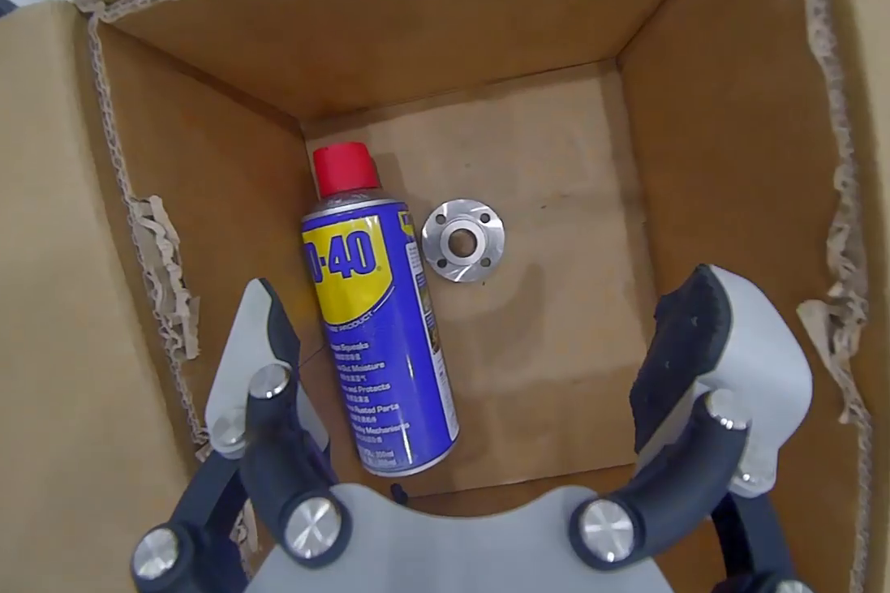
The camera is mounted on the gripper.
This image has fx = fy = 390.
[request] Grasp planning: width of the red cap at [346, 169]?
[reply] 3.3 cm
[request] When you look at this picture and think about how far things are from the camera, which would you say is nearer, the small round metal flange at [464, 240] or the red cap at [346, 169]?
[reply] the red cap
[request] how far apart the red cap at [346, 169] and the small round metal flange at [464, 240]
[reply] 8.7 cm
